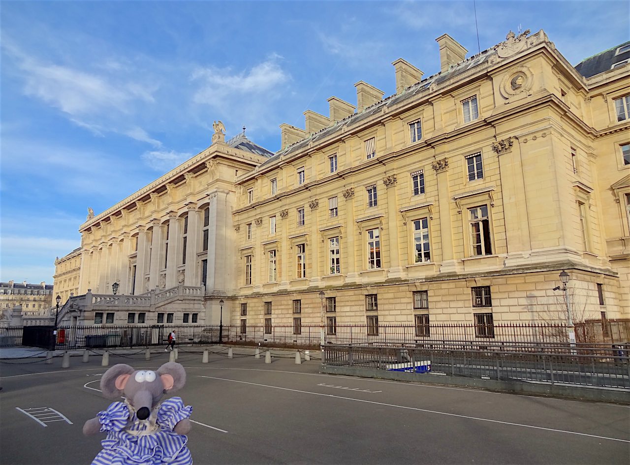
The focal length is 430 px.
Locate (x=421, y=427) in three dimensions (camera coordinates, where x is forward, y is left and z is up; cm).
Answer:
(913, -225, -411)

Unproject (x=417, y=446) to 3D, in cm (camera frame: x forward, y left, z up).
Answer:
(776, -184, -383)

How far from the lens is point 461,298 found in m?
25.4

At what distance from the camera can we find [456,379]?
50.0 feet

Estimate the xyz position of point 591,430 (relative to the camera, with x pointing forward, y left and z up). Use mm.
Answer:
(8797, -5627, -4026)

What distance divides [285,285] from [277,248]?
392 cm

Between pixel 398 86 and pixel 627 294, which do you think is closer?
pixel 627 294

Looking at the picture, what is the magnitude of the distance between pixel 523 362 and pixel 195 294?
35.6 m

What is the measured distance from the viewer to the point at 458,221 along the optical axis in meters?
26.5

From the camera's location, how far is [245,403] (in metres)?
12.0

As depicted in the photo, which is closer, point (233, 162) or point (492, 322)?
point (492, 322)

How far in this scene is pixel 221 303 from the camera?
42.0m

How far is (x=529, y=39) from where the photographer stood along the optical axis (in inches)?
961

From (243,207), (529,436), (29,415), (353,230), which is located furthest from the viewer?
(243,207)

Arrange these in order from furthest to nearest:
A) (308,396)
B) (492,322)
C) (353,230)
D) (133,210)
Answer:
(133,210) → (353,230) → (492,322) → (308,396)

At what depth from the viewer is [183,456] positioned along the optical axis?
3.95 metres

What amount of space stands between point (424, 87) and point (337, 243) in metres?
13.4

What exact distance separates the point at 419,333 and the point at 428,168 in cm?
1070

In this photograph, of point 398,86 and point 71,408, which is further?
point 398,86

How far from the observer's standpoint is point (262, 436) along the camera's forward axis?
27.9 feet

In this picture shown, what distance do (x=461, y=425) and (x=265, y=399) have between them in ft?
19.1

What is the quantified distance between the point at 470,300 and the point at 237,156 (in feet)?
102

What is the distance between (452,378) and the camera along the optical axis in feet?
50.5
